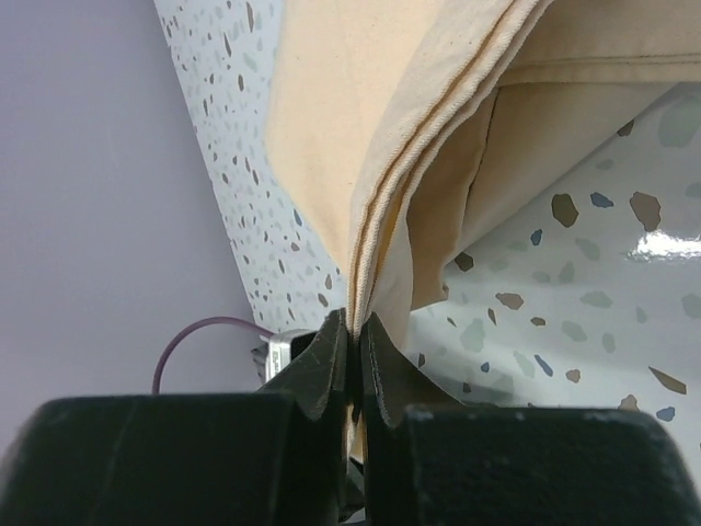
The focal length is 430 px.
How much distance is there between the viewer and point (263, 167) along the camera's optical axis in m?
0.520

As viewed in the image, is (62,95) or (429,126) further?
(62,95)

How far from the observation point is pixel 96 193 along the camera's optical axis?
2.132 feet

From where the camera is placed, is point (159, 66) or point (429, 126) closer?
point (429, 126)

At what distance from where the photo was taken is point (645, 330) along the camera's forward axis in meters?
0.220

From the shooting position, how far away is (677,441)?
22.4 centimetres

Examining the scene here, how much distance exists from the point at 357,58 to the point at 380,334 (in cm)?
17.6

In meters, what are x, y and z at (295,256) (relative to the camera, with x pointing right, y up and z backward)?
(-0.079, 0.016, -0.532)

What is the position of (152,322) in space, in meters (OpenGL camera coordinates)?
(-0.337, -0.086, -0.699)

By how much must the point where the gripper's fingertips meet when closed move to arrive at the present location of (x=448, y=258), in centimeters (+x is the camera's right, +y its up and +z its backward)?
(5.0, 2.4, -8.5)

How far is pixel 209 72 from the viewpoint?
0.564m

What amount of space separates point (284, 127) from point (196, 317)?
521 millimetres

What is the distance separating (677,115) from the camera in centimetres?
18.0

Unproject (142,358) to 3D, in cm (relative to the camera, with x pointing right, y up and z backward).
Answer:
(-35.0, -14.4, -69.1)

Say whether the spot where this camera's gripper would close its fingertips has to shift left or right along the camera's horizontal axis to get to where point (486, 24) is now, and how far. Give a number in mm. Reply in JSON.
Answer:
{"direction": "right", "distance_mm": 32}

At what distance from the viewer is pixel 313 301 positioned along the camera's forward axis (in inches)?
20.78

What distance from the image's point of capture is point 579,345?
253mm

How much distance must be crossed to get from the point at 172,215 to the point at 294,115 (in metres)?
0.495

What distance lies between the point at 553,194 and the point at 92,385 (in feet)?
2.287

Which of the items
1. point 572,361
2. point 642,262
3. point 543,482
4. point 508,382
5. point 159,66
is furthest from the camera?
point 159,66

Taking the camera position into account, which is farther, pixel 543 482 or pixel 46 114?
pixel 46 114

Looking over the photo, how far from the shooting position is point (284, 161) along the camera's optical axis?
315 mm

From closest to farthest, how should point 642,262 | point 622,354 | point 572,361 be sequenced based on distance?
point 642,262
point 622,354
point 572,361

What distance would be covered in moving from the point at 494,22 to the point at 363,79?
0.145 metres

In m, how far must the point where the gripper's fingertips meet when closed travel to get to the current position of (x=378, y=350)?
0.045

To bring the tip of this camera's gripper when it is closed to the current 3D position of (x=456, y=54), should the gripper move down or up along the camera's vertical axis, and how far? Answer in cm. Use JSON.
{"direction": "up", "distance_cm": 7.3}

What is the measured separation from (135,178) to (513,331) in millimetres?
630
